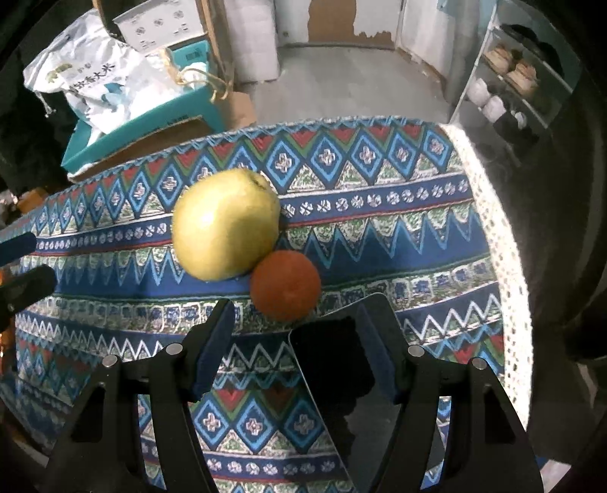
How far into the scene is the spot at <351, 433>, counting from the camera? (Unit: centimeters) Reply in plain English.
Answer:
The range from the camera to the spot at <351, 433> is 11.8 centimeters.
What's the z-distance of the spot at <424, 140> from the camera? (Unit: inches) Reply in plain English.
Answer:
The z-distance from the camera to the spot at <424, 140> is 7.0 inches.
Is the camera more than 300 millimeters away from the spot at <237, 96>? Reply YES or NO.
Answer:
YES
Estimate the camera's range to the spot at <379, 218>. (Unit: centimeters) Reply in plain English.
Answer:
From the lens, the spot at <379, 218> is about 17.9 centimeters away.
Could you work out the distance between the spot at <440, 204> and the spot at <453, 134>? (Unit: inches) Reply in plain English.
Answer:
The distance separating the spot at <440, 204> and the spot at <453, 134> is roughly 3.5 inches.
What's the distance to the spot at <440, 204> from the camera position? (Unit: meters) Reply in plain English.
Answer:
From the viewpoint of this photo, the spot at <440, 204> is 0.170 meters away.
